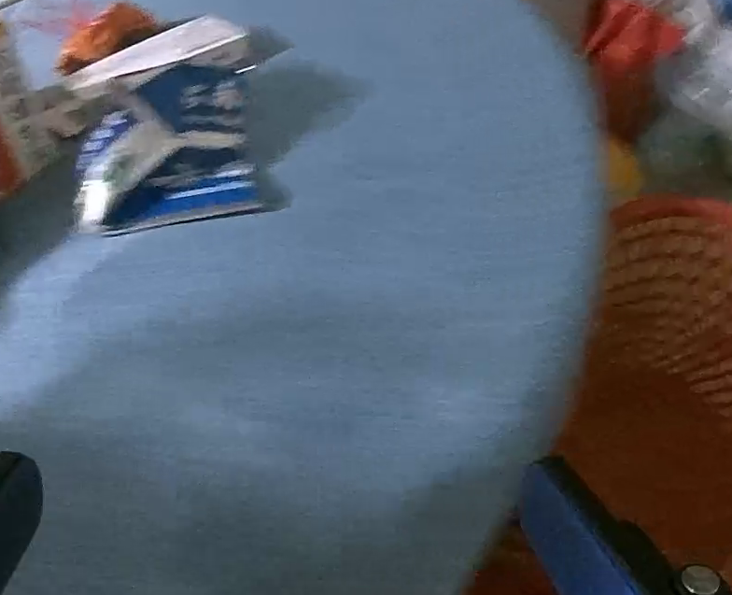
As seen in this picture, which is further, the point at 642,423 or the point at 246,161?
the point at 642,423

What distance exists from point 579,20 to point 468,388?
104.3 centimetres

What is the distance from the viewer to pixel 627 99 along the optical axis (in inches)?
38.03

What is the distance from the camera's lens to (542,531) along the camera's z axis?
0.335 ft

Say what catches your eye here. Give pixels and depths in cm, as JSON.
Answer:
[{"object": "round blue desk", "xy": [266, 284], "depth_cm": 19.6}]

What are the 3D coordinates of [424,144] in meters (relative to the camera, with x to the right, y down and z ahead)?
(0.027, -0.067, 0.247)

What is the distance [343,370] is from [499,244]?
0.253 feet

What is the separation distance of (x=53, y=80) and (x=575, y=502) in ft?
1.16

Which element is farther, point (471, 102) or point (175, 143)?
point (471, 102)

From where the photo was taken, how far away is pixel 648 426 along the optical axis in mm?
363

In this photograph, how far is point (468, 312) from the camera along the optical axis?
0.19 metres

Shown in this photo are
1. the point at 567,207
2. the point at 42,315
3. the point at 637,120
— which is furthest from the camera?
the point at 637,120

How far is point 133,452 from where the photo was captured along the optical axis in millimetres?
155

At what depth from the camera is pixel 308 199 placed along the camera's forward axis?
0.22 meters

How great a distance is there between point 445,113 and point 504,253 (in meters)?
0.09

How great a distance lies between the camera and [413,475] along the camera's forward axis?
154 millimetres

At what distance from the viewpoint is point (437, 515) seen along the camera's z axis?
14.8cm

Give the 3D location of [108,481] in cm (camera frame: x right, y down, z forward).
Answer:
(-7.3, 5.4, 14.8)
